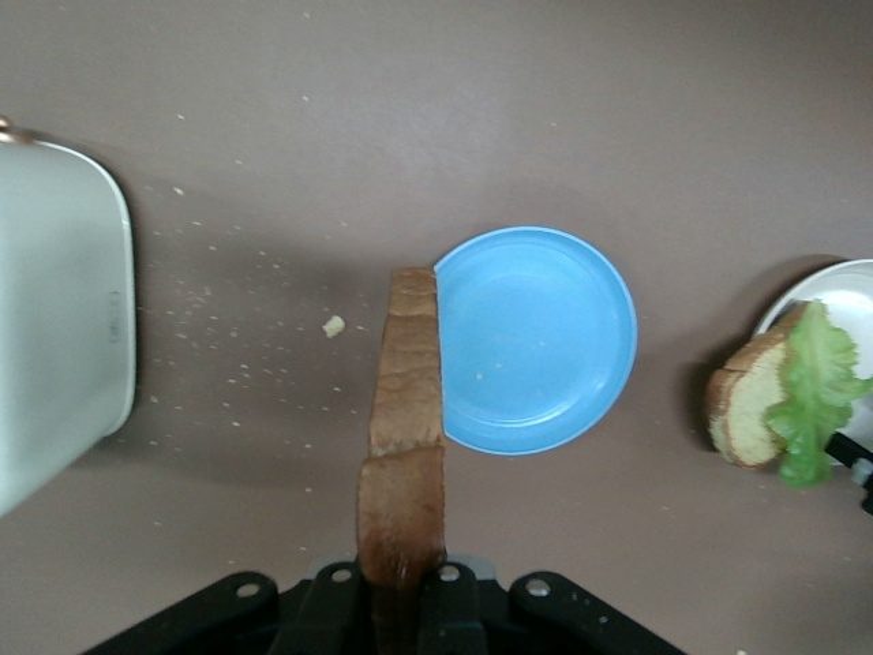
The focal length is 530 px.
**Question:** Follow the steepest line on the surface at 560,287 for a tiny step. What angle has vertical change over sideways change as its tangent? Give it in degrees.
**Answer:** 4

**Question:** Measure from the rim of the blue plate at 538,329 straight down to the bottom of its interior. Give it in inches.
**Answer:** 0.6

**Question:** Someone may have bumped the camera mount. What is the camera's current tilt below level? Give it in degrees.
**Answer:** 75

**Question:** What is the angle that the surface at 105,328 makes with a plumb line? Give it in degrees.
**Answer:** 1

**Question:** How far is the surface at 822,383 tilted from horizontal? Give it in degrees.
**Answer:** 4

